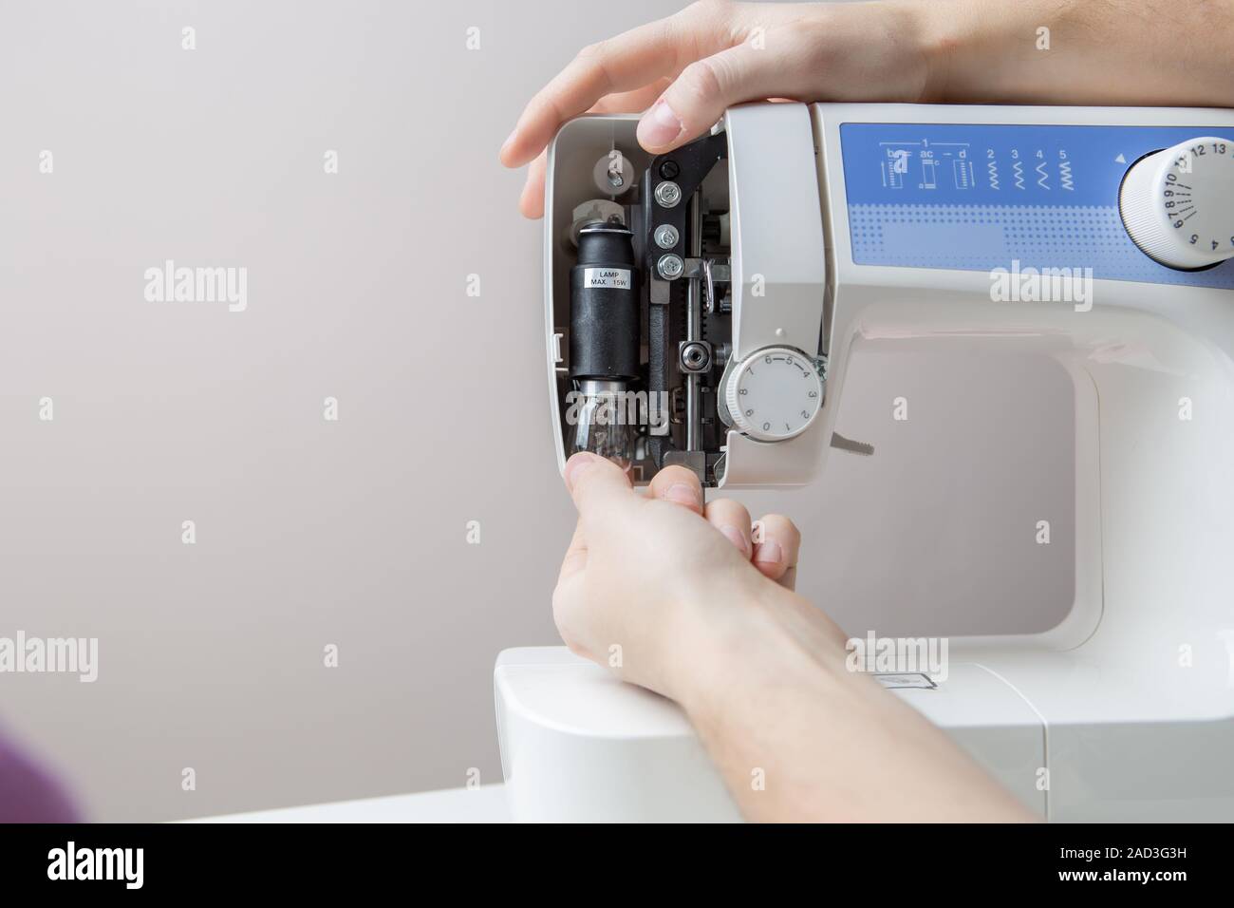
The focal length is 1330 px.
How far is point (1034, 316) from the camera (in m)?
0.448
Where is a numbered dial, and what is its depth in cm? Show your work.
Position in the image: (774, 394)
Edges: (732, 416), (815, 369)
Size in the image = √((815 − 732)² + (416 − 369)²) = 95 px
Physical size ≈ 3.2 cm
Distance from the camera = focal length × physical size / size in the image = 1330 × 3.2 / 95 = 44.8 cm
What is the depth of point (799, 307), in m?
0.438
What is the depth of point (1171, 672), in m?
0.455
